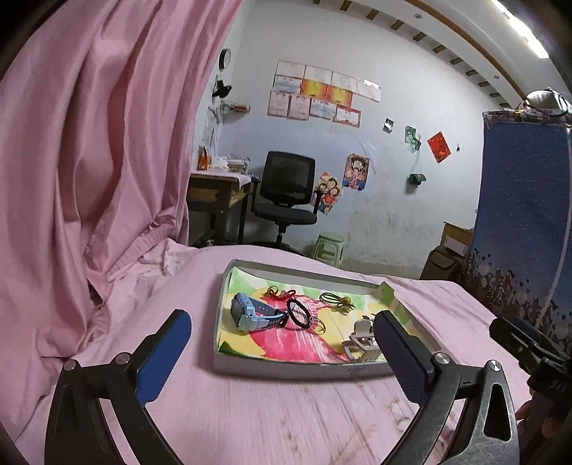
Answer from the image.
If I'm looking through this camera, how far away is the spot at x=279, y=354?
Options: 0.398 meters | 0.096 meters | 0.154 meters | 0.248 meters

0.248 meters

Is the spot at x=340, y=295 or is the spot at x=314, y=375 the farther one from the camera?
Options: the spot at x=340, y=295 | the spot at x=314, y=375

the spot at x=340, y=295

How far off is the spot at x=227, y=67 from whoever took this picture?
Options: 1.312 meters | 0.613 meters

1.312 meters

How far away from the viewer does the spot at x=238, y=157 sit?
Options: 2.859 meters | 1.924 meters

1.924 meters

